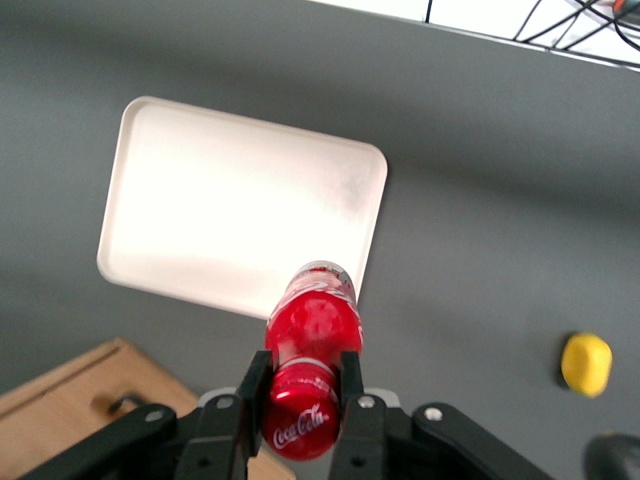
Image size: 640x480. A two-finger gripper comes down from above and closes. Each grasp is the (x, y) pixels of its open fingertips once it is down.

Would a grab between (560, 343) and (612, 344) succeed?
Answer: Yes

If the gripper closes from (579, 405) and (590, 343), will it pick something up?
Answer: No

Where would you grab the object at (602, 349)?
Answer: [[555, 351], [612, 363]]

